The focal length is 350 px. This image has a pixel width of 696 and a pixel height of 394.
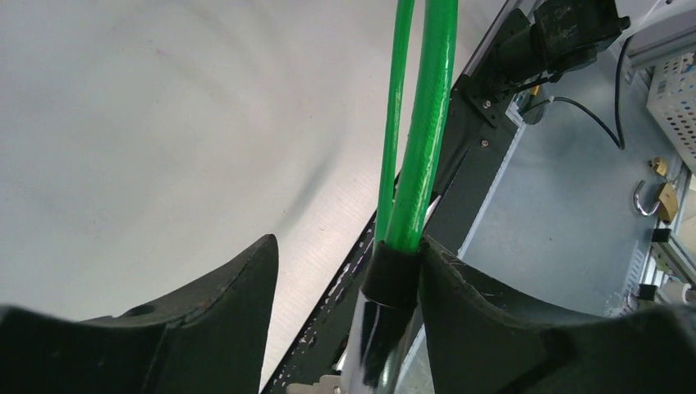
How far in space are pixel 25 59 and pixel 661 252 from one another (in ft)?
3.051

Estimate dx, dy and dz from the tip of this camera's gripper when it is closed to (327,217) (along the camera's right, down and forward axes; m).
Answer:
(-0.022, 0.002, 0.218)

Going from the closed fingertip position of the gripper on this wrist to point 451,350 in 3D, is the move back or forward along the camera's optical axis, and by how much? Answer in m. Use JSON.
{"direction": "back", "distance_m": 0.058}

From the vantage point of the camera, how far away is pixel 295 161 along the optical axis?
0.359m

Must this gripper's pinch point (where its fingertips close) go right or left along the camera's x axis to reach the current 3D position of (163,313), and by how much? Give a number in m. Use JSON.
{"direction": "left", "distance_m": 0.034}

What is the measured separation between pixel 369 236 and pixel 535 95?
363 millimetres

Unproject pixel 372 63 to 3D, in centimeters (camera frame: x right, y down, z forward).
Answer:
(2.6, -15.8, 41.2)

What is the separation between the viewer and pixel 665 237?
2.095 ft

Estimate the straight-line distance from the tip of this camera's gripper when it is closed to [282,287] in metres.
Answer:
0.212

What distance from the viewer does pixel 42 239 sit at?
26.2 cm

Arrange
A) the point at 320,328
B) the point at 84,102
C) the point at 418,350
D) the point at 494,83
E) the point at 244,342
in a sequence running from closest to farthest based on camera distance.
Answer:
the point at 244,342
the point at 84,102
the point at 320,328
the point at 418,350
the point at 494,83

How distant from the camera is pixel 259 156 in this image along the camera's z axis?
0.342m

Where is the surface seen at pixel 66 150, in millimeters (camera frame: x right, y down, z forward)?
(-223, -38, 274)

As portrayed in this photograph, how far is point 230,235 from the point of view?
0.323 metres

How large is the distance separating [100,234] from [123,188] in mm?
40

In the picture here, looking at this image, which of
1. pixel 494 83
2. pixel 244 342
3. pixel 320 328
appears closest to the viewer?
pixel 244 342

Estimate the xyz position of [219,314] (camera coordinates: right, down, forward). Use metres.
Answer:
(-0.029, 0.026, 0.079)

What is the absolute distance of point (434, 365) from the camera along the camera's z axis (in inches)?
4.30

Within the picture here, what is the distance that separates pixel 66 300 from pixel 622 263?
2.513 feet

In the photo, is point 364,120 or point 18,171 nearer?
point 18,171

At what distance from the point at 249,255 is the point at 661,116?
889mm

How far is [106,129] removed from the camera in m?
0.287

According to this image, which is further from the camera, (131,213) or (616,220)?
(616,220)

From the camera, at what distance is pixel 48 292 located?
261mm

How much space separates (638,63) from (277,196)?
2.549 ft

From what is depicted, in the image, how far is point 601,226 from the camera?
58.5 centimetres
